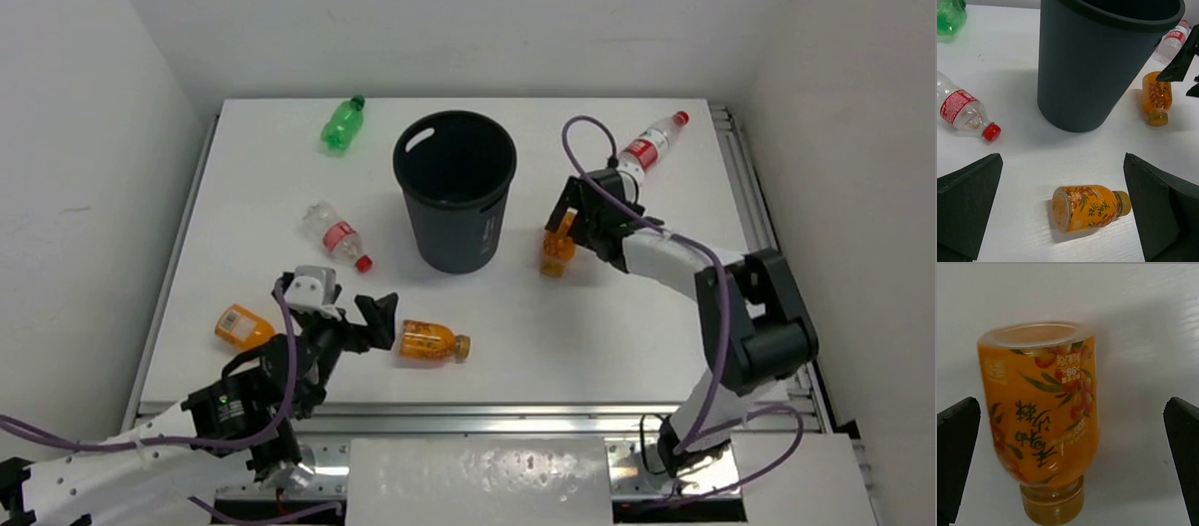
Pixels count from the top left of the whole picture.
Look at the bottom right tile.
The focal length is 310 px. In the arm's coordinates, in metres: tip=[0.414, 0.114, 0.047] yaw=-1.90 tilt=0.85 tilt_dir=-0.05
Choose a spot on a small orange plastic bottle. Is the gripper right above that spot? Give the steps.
Small orange plastic bottle: pixel (1044, 402)
Spot straight below the gripper: (1071, 403)
Offset right in the image ≈ -0.010 m
Offset up in the image ≈ 0.002 m
Image right, in the arm's axes = (cos(yaw), sin(yaw)) = (cos(-1.90), sin(-1.90)) = (-0.323, -0.946)
Image up, in the arm's axes = (-sin(yaw), cos(yaw)) = (0.946, -0.323)
Move = offset right × image right + offset up × image up = -0.010 × (-0.323, -0.946) + 0.002 × (0.946, -0.323) = (0.005, 0.009) m
Target = tip + move = (0.414, 0.114) + (0.005, 0.009) = (0.419, 0.123) m
Distance to move = √(0.005² + 0.009²) = 0.010 m
Lined up (within 0.02 m)? 0.010 < 0.02, so yes
